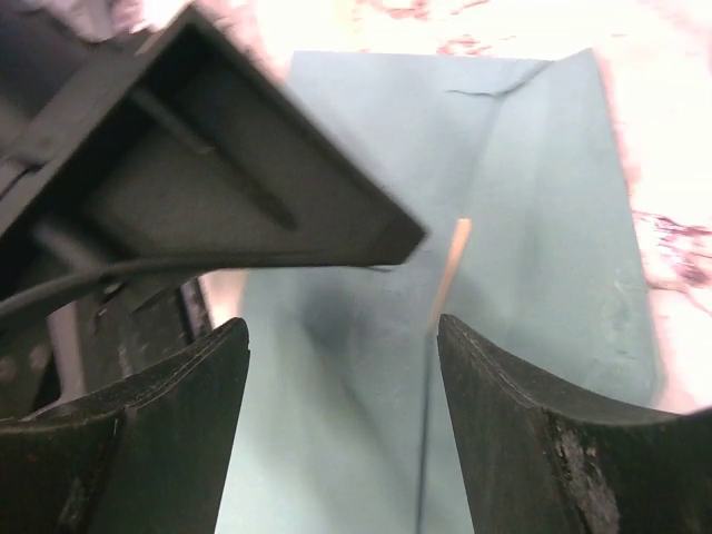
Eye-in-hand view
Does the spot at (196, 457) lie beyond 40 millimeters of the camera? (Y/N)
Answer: Y
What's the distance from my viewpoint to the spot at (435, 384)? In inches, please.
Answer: Somewhere near 6.8 inches.
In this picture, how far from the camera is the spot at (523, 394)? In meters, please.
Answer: About 0.079 meters.
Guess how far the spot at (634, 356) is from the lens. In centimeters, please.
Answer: 13.6 centimeters, roughly.
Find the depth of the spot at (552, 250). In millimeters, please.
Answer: It's roughly 156 millimeters from the lens.
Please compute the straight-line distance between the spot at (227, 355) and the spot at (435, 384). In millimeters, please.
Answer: About 86 millimeters.
